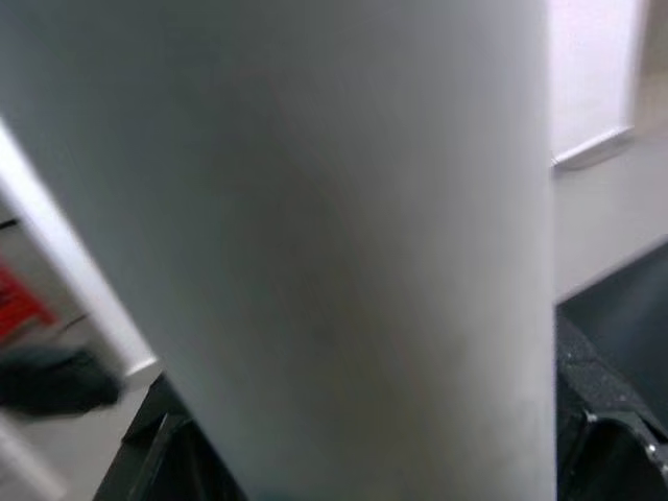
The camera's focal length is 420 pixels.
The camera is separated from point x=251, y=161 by 0.043 m.
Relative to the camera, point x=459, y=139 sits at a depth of 0.044 m.
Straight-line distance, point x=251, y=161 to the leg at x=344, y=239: 0.013 m.
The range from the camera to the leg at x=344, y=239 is 0.046 m.
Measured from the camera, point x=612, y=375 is 0.062 m away.
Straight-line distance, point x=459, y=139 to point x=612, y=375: 0.045 m.
